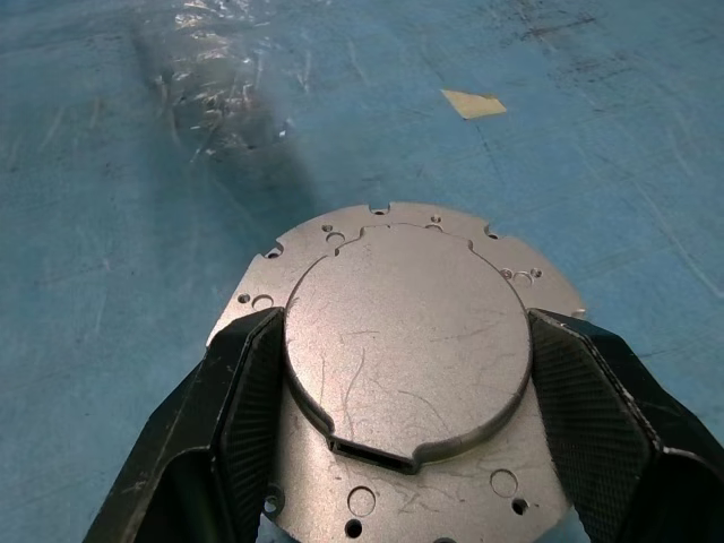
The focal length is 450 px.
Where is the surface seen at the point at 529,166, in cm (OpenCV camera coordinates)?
(8.1, -5.0, 20.8)

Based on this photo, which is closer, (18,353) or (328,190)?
(18,353)

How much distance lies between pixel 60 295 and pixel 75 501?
0.264 feet

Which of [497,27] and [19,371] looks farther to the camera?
[497,27]

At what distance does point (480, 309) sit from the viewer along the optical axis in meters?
0.099

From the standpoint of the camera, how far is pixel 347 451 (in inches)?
3.28

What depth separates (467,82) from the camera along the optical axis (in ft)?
0.815

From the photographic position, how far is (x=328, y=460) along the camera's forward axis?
0.084 metres

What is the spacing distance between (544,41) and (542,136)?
0.093 meters

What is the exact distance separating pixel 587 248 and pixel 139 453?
0.175 metres

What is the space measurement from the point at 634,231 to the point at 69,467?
22.5 centimetres

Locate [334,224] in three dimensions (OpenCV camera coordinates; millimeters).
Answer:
(-6, -14, 123)

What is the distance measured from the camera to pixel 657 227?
7.30 inches

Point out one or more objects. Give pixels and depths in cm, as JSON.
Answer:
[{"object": "tape scrap", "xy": [473, 104], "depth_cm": 23.7}, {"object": "holed flange", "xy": [328, 239], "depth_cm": 12.0}, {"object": "lid", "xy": [406, 339], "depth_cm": 9.5}]

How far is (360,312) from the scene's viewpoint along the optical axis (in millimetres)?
99

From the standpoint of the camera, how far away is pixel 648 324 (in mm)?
161

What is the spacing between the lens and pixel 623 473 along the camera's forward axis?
0.213ft

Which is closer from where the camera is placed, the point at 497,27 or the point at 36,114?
the point at 36,114
